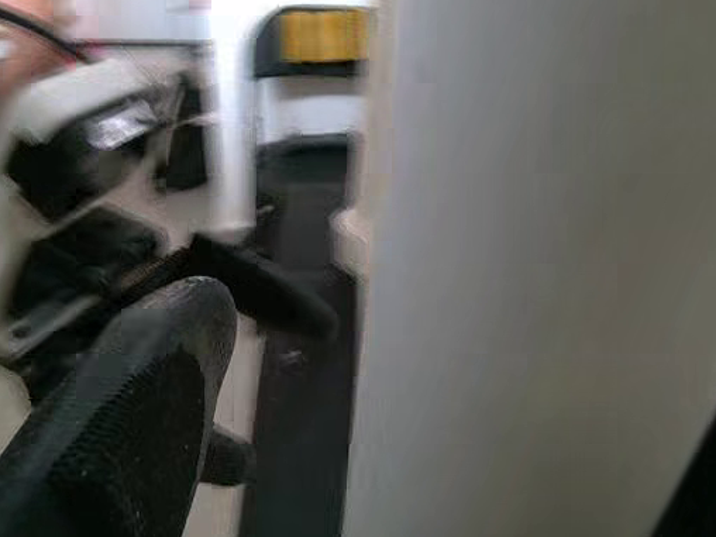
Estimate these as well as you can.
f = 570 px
camera to the spot at pixel <85, 416> distance pls
Give it in centimeters. A rough figure will do. Say it as you would aloud. -> six centimetres
Tell me the depth offset from the spot at pixel <572, 236> to the spot at pixel <110, 69>. Give it in centimeters. A rough figure will do. Say it as you would aloud. -> fourteen centimetres
Compute the norm of the vector from the spot at pixel <110, 69> to the spot at pixel <44, 190>. Give it in centimeters. A rough figure will do. Say it as you would aloud. -> five centimetres
What's the depth of the spot at pixel <55, 217> in this frame? Give it in centimeters. A rough figure will do. Say it as you would aloud. -> eighteen centimetres
From the camera, how far is the spot at pixel <44, 190>? Give it in centimeters. A rough figure will do. Say it as you would aloud. -> seventeen centimetres
Farther one, the spot at pixel <165, 405> or the spot at pixel <622, 64>? -> the spot at pixel <165, 405>
What is the direct line distance between the spot at pixel <55, 217> and the spot at pixel <572, 236>? Give it in centimeters. A rough figure will do. Say it as you would aloud. -> eighteen centimetres
